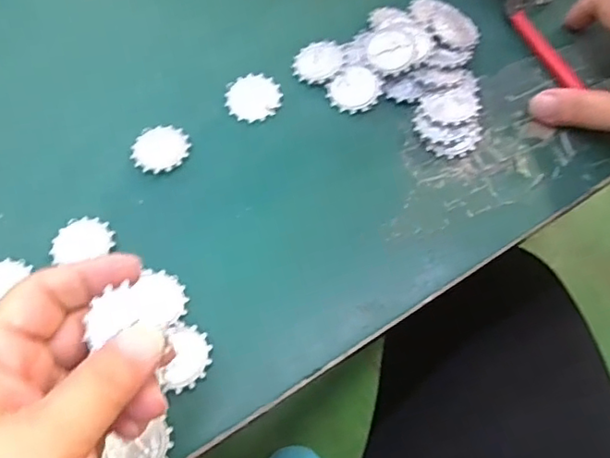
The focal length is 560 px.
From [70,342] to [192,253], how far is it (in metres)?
0.11

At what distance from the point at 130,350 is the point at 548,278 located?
43.4 cm

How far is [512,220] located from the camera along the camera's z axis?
325 millimetres

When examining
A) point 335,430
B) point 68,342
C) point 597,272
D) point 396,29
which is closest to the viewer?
point 68,342

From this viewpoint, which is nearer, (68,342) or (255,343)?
(68,342)

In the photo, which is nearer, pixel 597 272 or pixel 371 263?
pixel 371 263

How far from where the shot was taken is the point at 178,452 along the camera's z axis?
26.1 centimetres

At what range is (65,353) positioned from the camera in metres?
0.21

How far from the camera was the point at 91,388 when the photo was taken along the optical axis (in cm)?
17.9

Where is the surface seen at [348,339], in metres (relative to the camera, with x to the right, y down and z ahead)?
(0.023, 0.058, 0.293)

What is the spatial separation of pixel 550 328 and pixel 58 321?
43.3 centimetres

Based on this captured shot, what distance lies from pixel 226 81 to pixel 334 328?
17.3 cm

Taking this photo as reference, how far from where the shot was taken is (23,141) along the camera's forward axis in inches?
13.34

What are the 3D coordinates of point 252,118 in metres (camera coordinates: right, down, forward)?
(-0.033, -0.068, 0.347)

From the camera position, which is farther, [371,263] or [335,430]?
[335,430]

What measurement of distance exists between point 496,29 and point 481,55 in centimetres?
2.3

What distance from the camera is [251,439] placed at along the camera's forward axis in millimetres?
872

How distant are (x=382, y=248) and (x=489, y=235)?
6.2 centimetres

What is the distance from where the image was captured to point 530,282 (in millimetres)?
521

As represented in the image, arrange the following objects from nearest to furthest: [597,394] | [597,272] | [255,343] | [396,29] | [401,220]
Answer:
[255,343] → [401,220] → [396,29] → [597,394] → [597,272]

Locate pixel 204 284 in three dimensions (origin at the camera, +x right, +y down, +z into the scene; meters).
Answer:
(-0.055, 0.030, 0.301)

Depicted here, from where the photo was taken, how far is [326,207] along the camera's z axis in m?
0.33

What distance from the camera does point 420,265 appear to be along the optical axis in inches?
12.29
